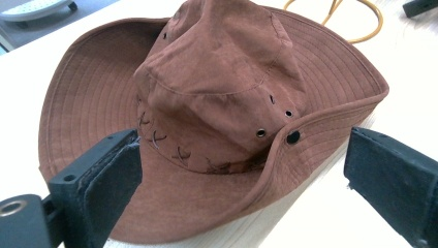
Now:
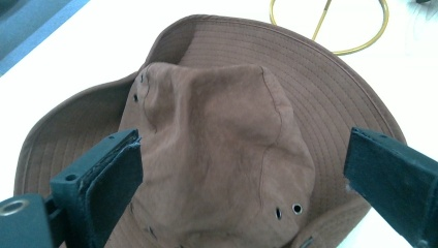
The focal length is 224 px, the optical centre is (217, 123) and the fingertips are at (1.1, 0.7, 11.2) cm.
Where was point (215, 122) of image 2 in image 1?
[227, 30]
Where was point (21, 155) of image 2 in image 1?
[64, 56]
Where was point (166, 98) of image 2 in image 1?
[194, 16]
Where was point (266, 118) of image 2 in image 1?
[269, 38]
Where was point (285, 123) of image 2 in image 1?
[285, 45]
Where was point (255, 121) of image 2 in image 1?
[260, 37]
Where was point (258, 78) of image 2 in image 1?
[267, 18]
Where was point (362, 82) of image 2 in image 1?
[354, 49]
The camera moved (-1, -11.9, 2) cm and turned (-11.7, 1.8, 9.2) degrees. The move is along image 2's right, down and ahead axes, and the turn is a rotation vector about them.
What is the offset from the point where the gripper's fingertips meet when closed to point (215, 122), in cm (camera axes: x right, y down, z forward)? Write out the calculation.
Match in image 1: (227, 30)
Lens distortion: small
Corrected for the turn = (227, 30) rotated by (11.7, -1.8, -9.2) degrees = (200, -29)
Disparity in y = -29 − 122 = -151 px
Pixels from centre = -29 − 123 = -152 px
Depth = (focal length × move down − pixels from centre × move ahead) / disparity = (224 × (-11.9) − (-152) × 2) / (-151) = (-2665.6 − (-304)) / (-151) = -2361.6 / (-151) = 15.6 cm
Right of the camera = (x − centre x) × depth / focal length = (215 − 217) × 15.6 / 224 = -0.1 cm
Down from the camera = (y − centre y) × depth / focal length = (122 − 123) × 15.6 / 224 = -0.1 cm
From the fingertips = (right, down, depth) − fingertips = (-0.1, -0.1, 15.6) − (1.1, 0.7, 11.2) = (-1.2, -0.8, 4.4) cm
Between the fingers? no
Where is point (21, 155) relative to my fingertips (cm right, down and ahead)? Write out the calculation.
Match in image 1: (64, 56)
Lens distortion: small
Corrected for the turn = (64, 56) rotated by (11.7, -1.8, -9.2) degrees = (27, 30)
Disparity in y = 30 − 155 = -125 px
Pixels from centre = 30 − 123 = -93 px
Depth = (focal length × move down − pixels from centre × move ahead) / disparity = (224 × (-11.9) − (-93) × 2) / (-125) = (-2665.6 − (-186)) / (-125) = -2479.6 / (-125) = 19.8 cm
Right of the camera ≈ -17.6 cm
Down from the camera ≈ 2.9 cm
From the fingertips = (right, down, depth) − fingertips = (-17.6, 2.9, 19.8) − (1.1, 0.7, 11.2) = (-18.7, 2.2, 8.6) cm
Between the fingers? no
